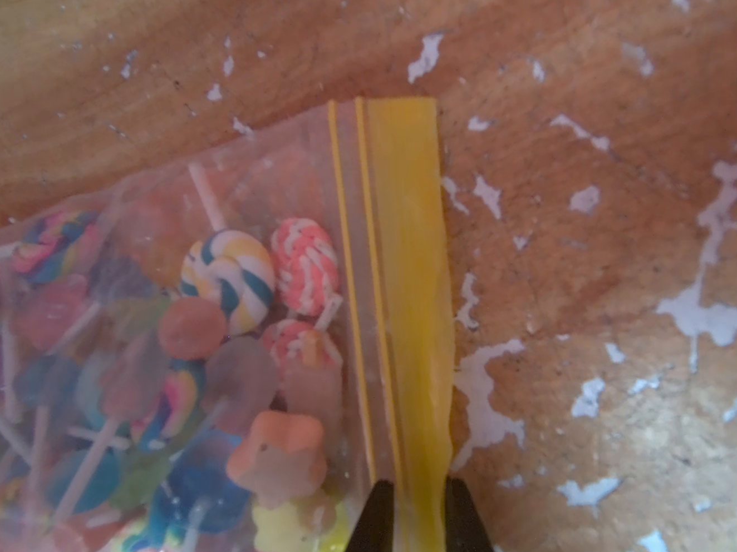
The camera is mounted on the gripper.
How far is the ziploc bag seen at [240, 303] from the end of the gripper fingers? Answer: About 6.6cm.
How far is the yellow zip strip seen at [367, 414] from the end of the gripper fingers? Answer: About 2.3cm.
